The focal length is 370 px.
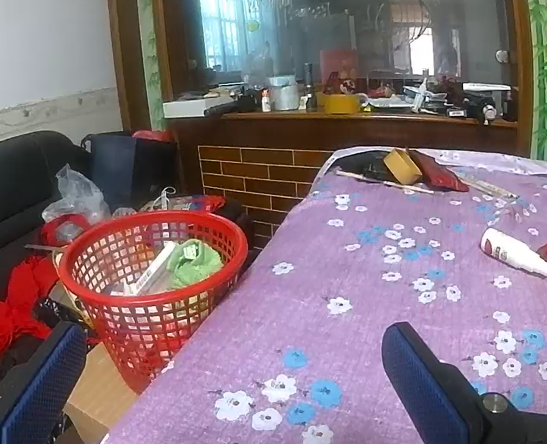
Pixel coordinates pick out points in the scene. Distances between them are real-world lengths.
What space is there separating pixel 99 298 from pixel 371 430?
24.3 cm

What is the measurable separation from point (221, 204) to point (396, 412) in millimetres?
989

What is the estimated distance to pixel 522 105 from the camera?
33.29 inches

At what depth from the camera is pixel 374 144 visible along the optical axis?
1019 mm

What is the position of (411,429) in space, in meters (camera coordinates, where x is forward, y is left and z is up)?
(0.198, -0.093, -0.133)

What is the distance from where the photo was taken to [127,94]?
1390 millimetres

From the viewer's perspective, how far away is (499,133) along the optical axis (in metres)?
0.880

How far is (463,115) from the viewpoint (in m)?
0.906

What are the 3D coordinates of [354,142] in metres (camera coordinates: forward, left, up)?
(1.040, -0.240, 0.232)

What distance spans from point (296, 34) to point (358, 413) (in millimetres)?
1246

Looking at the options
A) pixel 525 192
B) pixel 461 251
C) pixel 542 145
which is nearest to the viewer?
pixel 461 251

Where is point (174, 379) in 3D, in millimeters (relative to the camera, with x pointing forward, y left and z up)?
(247, 72, -118)

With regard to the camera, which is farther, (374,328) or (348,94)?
(348,94)

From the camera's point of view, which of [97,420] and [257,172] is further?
[257,172]

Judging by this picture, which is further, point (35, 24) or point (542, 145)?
point (35, 24)

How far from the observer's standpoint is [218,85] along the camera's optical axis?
4.478 ft

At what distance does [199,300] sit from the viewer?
1.082 ft

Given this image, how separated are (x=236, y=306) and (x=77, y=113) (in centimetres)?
149.9

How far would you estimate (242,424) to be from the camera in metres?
0.207

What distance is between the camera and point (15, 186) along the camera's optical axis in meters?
0.974

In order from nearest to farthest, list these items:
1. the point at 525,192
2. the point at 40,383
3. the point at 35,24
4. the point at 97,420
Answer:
the point at 40,383
the point at 97,420
the point at 525,192
the point at 35,24

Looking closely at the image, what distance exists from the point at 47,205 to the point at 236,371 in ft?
3.589

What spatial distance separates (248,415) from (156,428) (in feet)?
0.200
